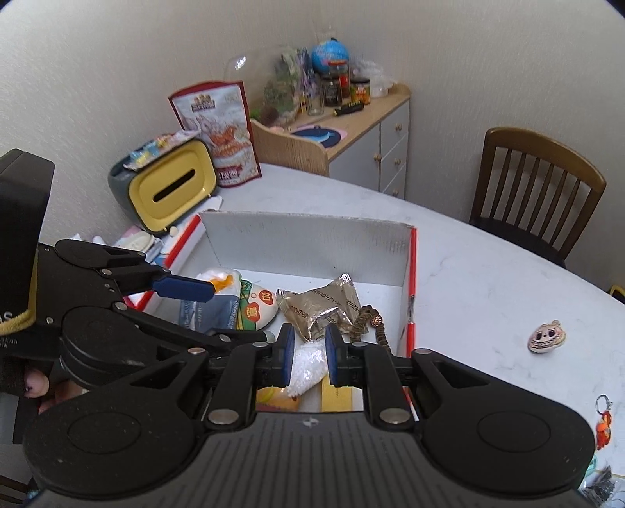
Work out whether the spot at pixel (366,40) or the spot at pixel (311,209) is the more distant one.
the spot at pixel (366,40)
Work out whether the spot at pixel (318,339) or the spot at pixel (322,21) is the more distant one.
the spot at pixel (322,21)
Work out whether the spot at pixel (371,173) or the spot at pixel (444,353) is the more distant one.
the spot at pixel (371,173)
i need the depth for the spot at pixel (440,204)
116.8 cm
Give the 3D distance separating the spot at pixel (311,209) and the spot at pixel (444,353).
33.9 cm
